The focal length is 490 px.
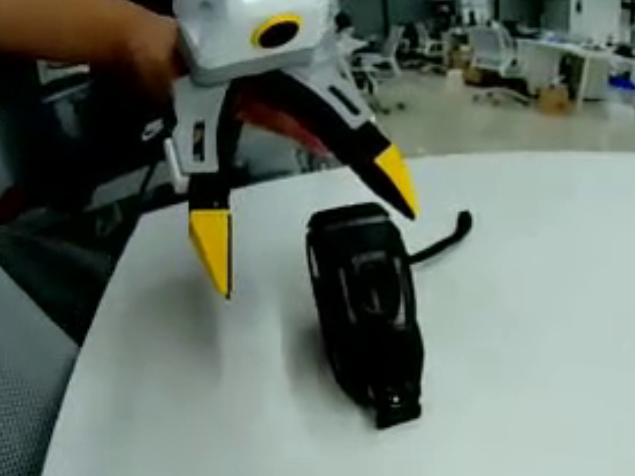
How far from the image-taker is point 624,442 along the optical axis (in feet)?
0.606

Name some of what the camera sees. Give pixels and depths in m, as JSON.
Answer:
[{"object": "tape measure", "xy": [364, 309], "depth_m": 0.223}]

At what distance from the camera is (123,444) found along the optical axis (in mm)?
240

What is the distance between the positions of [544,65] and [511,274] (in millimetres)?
4547

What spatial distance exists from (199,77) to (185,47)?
2.5 centimetres

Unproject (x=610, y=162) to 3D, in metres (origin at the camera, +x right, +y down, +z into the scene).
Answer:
(0.374, -0.124, 0.560)

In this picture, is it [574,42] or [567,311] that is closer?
[567,311]

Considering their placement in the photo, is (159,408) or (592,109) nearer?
(159,408)

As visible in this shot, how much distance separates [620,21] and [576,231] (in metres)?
5.567

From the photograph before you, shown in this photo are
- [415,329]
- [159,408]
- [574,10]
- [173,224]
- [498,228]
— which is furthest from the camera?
[574,10]

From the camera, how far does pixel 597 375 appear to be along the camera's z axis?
0.227 metres

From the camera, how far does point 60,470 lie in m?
0.228

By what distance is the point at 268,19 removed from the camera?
24.0 centimetres

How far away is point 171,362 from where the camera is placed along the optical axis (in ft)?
0.990

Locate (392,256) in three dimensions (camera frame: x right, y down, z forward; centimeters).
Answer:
(3.5, 0.9, 23.0)

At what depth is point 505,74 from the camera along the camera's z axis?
4307mm

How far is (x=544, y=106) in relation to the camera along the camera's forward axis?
13.202 feet

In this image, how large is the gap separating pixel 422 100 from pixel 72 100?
3.659 metres
